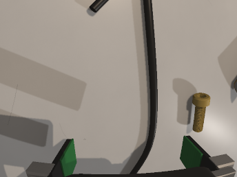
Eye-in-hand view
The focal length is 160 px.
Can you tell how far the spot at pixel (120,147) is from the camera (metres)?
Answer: 0.132 metres, roughly.
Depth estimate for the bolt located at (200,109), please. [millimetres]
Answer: Estimated at 139 millimetres.
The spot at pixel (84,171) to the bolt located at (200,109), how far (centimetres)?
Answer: Close to 12.5 centimetres.
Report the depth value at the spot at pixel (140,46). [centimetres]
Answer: Approximately 11.3 centimetres.
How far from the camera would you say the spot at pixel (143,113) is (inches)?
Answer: Approximately 5.1 inches.
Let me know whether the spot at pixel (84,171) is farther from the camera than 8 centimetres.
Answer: yes
